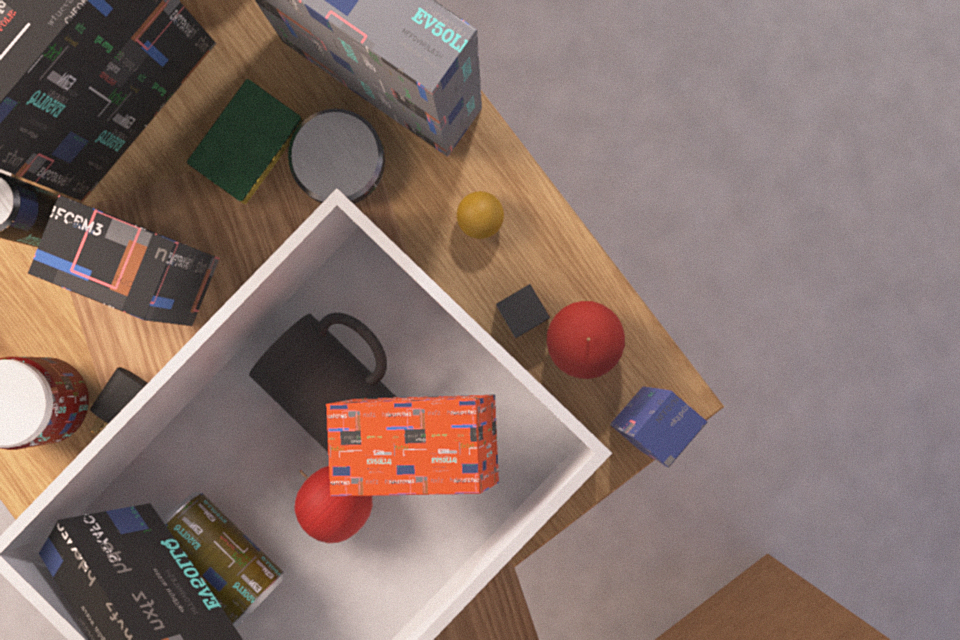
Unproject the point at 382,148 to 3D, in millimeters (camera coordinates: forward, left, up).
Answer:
(1206, 87, 153)

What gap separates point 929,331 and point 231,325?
128.6cm

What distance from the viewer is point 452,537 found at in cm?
121.9

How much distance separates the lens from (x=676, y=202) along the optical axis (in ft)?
6.716

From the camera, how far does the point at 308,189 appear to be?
119.9 cm

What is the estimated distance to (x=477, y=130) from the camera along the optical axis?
1.234m

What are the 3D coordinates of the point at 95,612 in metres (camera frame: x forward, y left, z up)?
(1.050, 0.300, -0.228)

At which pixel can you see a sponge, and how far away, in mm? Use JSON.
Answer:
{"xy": [245, 141], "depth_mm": 1210}

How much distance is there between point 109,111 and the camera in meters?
1.135

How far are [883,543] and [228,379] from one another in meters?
1.190

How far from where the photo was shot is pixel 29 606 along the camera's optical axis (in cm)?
204.0

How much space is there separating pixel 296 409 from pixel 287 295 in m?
0.111

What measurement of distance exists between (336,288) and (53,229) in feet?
0.871

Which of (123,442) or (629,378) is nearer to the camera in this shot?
(123,442)

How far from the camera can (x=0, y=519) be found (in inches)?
80.51

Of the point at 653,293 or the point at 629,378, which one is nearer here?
the point at 629,378

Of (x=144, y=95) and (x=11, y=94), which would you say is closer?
(x=11, y=94)

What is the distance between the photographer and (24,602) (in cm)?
204.0
